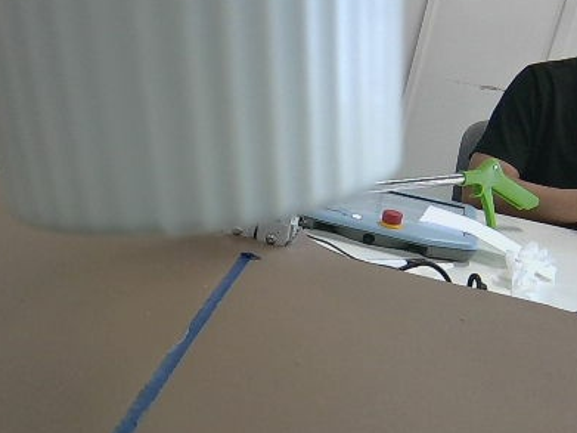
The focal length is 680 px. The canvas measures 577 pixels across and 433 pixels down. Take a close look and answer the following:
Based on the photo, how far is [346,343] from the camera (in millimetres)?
490

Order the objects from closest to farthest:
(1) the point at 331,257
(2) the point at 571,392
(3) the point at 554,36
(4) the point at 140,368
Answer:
1. (4) the point at 140,368
2. (2) the point at 571,392
3. (1) the point at 331,257
4. (3) the point at 554,36

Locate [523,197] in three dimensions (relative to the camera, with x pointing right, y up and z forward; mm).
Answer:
(400, 32, 1218)

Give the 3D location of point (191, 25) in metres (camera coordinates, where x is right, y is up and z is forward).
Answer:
(-0.025, 0.048, 0.173)

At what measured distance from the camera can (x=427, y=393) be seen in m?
0.45

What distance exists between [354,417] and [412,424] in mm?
35

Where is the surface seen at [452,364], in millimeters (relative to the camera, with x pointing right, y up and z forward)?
(116, -105, 493)

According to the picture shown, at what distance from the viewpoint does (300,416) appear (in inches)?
15.49

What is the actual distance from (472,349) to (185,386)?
0.23 m

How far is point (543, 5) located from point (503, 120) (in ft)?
3.62

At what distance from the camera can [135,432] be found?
349 millimetres

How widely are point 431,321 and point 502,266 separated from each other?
0.50 meters

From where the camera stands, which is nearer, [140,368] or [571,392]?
[140,368]

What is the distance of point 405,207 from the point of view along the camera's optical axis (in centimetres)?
110.2

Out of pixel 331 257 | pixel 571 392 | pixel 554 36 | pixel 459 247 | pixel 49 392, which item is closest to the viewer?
pixel 49 392

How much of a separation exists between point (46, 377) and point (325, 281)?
0.895 feet

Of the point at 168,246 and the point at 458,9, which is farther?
the point at 458,9

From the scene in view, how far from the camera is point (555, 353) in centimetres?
54.3

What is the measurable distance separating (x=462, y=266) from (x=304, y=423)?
0.64 meters

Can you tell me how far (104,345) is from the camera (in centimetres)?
42.2

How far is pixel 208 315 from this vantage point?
1.599ft

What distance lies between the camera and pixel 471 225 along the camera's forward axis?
108.0 centimetres

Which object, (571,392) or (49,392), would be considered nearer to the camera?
(49,392)
